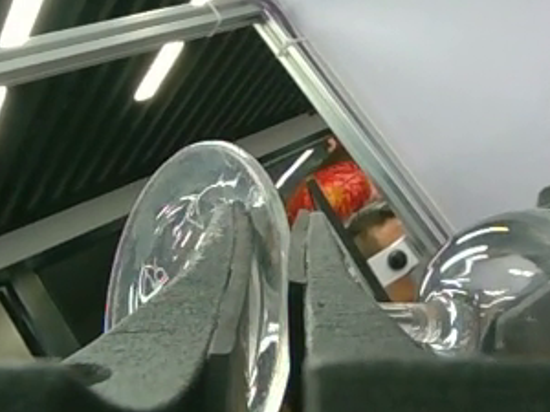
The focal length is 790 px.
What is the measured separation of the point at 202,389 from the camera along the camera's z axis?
0.076 metres

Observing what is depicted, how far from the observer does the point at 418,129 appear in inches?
33.83

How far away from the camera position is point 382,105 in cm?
88.4

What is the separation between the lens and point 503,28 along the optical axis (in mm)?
744

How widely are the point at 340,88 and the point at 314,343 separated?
85.2 centimetres

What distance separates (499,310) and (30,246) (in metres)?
4.449

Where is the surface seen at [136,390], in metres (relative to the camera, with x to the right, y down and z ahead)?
(-0.012, 0.016, 0.071)

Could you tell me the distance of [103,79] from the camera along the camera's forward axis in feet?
11.890

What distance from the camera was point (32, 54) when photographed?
73.4 centimetres

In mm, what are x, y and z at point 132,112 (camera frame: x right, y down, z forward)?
(-731, -491, 4100)

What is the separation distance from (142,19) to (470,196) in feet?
1.304

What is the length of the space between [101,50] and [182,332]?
29.07 inches

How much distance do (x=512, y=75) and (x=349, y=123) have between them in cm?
21.1

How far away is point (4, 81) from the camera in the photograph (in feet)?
2.379

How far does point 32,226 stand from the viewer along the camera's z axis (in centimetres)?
447.2

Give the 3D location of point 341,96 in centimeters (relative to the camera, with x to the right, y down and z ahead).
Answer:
(7.9, -13.0, 91.6)

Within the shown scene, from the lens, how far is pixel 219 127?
16.115 feet

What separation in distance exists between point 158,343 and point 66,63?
0.721m
